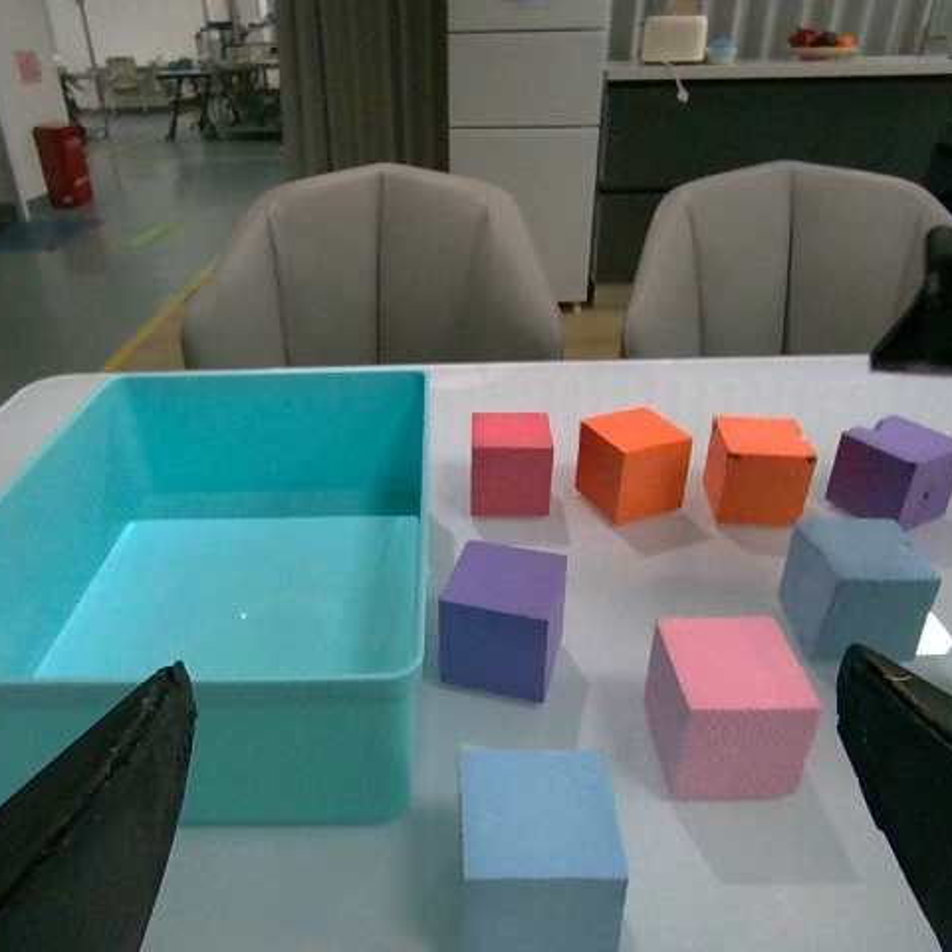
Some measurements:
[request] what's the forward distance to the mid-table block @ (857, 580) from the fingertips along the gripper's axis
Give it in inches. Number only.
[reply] 10.4
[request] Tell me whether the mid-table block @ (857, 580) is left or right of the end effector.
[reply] right
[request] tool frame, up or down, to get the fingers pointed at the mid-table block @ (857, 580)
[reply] down
